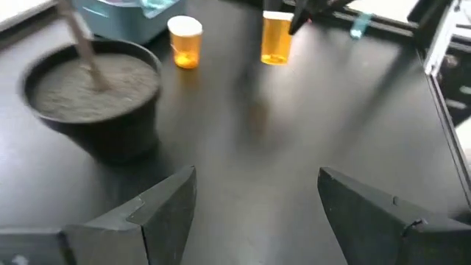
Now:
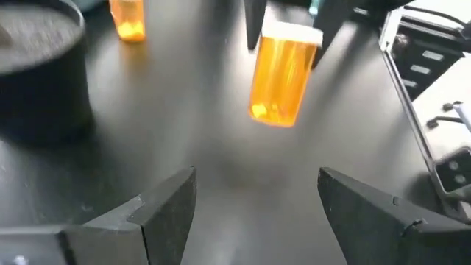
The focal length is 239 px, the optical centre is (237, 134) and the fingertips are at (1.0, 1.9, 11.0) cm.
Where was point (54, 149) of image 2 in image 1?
[129, 168]
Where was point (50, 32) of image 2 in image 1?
[136, 79]
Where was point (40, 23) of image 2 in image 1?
[128, 71]
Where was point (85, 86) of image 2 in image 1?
[155, 117]
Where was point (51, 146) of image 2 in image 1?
[126, 164]
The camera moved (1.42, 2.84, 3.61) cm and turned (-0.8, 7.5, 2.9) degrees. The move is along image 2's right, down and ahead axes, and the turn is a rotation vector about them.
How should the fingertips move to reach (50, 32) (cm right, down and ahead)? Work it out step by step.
Match in image 1: (136, 79)
Lens distortion: small
Corrected for the turn = (136, 79) rotated by (0.8, -7.5, -2.9) degrees = (93, 78)
Disparity in y = 78 − 32 = 46 px
Pixels from centre = 78 − 134 = -56 px
Depth = (focal length × move down − pixels from centre × move ahead) / disparity = (239 × 2.84 − (-56) × 3.61) / 46 = (678.76 − (-202.16)) / 46 = 880.92 / 46 = 19.2 cm
Right of the camera ≈ -15.2 cm
Down from the camera ≈ -8.3 cm
From the fingertips = (right, down, depth) − fingertips = (-15.2, -8.3, 19.2) − (1.0, 1.9, 11.0) = (-16.2, -10.2, 8.2) cm
Would the fingertips close on that exact spot? no
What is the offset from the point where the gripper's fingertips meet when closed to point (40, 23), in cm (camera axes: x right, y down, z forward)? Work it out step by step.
Match in image 1: (128, 71)
Lens distortion: small
Corrected for the turn = (128, 71) rotated by (0.8, -7.5, -2.9) degrees = (84, 69)
Disparity in y = 69 − 23 = 46 px
Pixels from centre = 69 − 134 = -65 px
Depth = (focal length × move down − pixels from centre × move ahead) / disparity = (239 × 2.84 − (-65) × 3.61) / 46 = (678.76 − (-234.65)) / 46 = 913.41 / 46 = 19.9 cm
Right of the camera ≈ -16.6 cm
Down from the camera ≈ -9.3 cm
From the fingertips = (right, down, depth) − fingertips = (-16.6, -9.3, 19.9) − (1.0, 1.9, 11.0) = (-17.6, -11.2, 8.9) cm
Would the fingertips close on that exact spot? no
